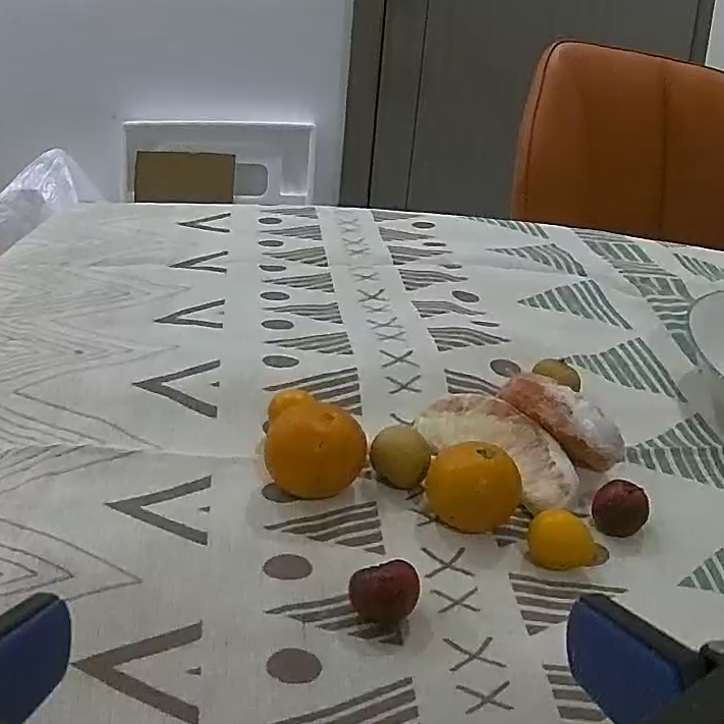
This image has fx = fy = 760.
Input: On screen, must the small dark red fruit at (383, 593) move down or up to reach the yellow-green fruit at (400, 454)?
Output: Up
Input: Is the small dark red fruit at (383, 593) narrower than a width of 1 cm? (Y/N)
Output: N
